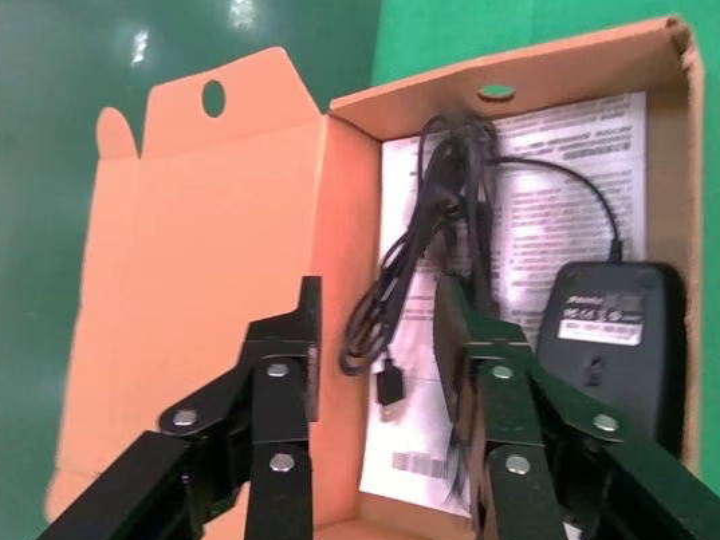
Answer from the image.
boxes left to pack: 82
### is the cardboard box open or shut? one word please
open

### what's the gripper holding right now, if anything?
nothing

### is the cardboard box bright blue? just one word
no

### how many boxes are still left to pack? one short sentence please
there are 82 boxes left to pack.

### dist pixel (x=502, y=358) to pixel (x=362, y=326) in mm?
roughly 193 millimetres

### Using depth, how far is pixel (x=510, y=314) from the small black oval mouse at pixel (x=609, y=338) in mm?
Around 65 millimetres, point to point.

